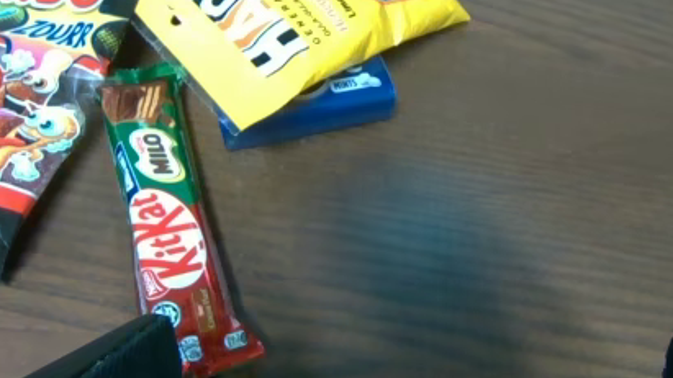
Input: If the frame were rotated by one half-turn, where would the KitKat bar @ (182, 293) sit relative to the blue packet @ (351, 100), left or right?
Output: Right
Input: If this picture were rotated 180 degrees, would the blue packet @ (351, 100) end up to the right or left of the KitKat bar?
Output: Left
